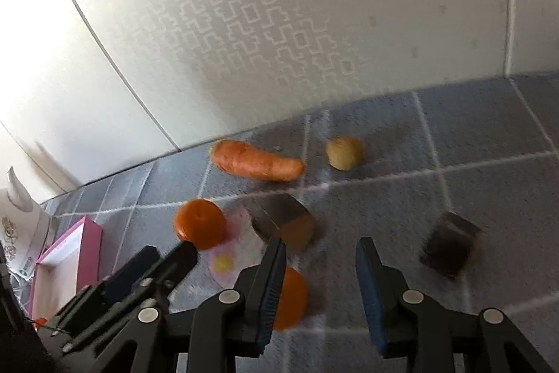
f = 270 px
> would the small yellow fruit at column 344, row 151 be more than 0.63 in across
Yes.
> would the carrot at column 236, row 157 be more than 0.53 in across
Yes.
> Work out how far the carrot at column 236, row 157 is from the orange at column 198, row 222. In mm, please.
67
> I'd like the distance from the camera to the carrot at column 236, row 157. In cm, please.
22.6
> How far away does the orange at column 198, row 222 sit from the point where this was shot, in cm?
18.5
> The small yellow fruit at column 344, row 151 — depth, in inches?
7.8
